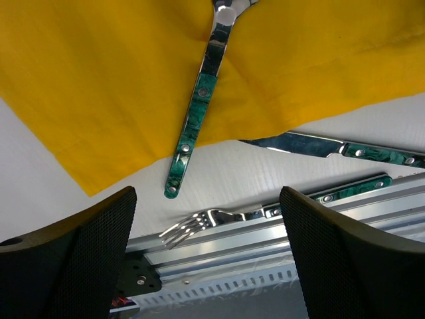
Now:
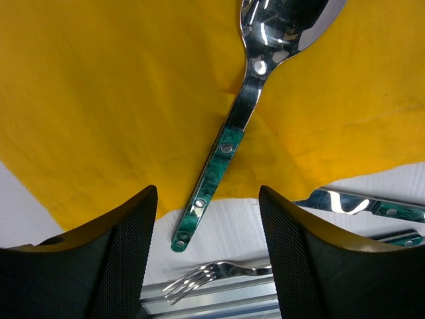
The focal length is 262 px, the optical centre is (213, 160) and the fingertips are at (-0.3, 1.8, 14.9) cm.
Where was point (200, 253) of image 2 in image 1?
[191, 200]
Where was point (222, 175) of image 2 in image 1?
[202, 119]
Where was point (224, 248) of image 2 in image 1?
[213, 196]
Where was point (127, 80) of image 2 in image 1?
[114, 32]
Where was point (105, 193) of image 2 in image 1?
[102, 140]
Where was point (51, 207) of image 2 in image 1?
[57, 152]
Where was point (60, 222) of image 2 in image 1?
[65, 166]
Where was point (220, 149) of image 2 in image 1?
[198, 93]
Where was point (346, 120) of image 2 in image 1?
[308, 63]
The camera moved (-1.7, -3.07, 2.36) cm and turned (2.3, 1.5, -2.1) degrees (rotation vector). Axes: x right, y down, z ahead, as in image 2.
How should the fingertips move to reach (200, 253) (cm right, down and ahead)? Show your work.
In image 1: (191, 200)
Lens distortion: small
Corrected for the turn = (191, 200) rotated by (-2.3, -1.5, 2.1) degrees = (182, 210)
Parallax in y = 210 - 253 = -43 px
Pixels from centre = 210 - 160 = 50 px
Depth = (focal length × move down - pixels from centre × move ahead) / parallax = (262 × (-3.07) - 50 × 2.36) / (-43) = (-804.34 - 118) / (-43) = -922.34 / (-43) = 21.4 cm
Right of the camera = (x - centre x) × depth / focal length = (200 - 213) × 21.4 / 262 = -1.1 cm
Down from the camera = (y - centre y) × depth / focal length = (253 - 160) × 21.4 / 262 = 7.6 cm
Offset = (right, down, depth) - fingertips = (-1.1, 7.6, 21.4) - (-0.3, 1.8, 14.9) = (-0.8, 5.8, 6.5) cm
Between the fingers? no
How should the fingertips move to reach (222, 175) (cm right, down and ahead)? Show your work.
In image 1: (202, 119)
Lens distortion: small
Corrected for the turn = (202, 119) rotated by (-2.3, -1.5, 2.1) degrees = (197, 129)
Parallax in y = 129 - 175 = -46 px
Pixels from centre = 129 - 160 = -31 px
Depth = (focal length × move down - pixels from centre × move ahead) / parallax = (262 × (-3.07) - (-31) × 2.36) / (-46) = (-804.34 - (-73.16)) / (-46) = -731.18 / (-46) = 15.9 cm
Right of the camera = (x - centre x) × depth / focal length = (222 - 213) × 15.9 / 262 = 0.5 cm
Down from the camera = (y - centre y) × depth / focal length = (175 - 160) × 15.9 / 262 = 0.9 cm
Offset = (right, down, depth) - fingertips = (0.5, 0.9, 15.9) - (-0.3, 1.8, 14.9) = (0.8, -0.9, 1.0) cm
Between the fingers? maybe
